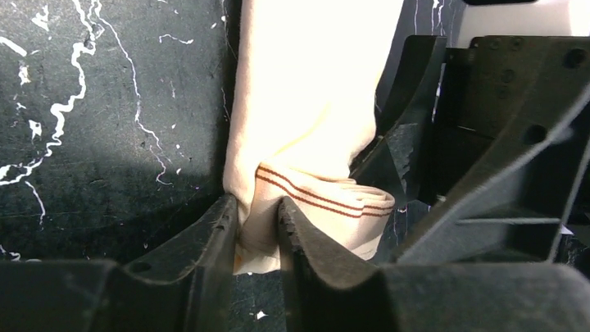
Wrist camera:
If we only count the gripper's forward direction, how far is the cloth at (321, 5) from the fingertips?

6.7 cm from the fingertips.

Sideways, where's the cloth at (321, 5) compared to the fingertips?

Approximately 2.9 cm right.

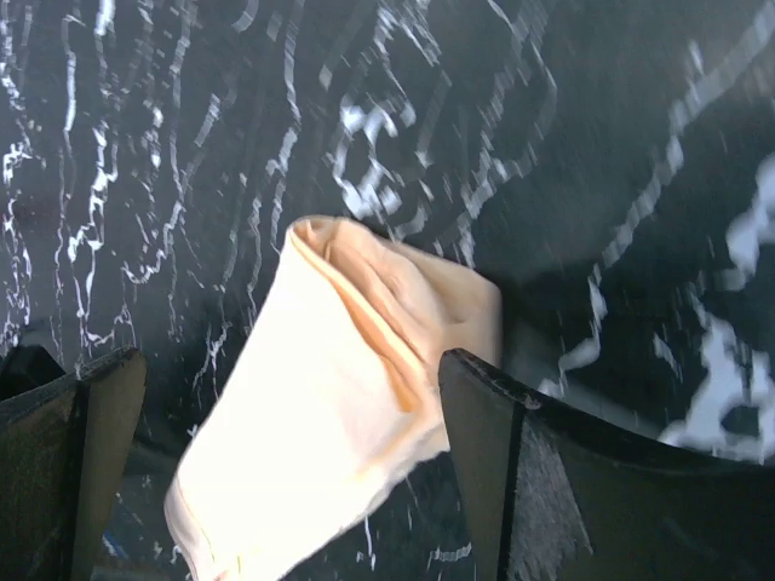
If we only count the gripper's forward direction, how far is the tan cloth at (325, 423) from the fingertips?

1.7 cm from the fingertips.

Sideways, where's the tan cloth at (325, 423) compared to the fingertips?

Approximately 1.1 cm right.

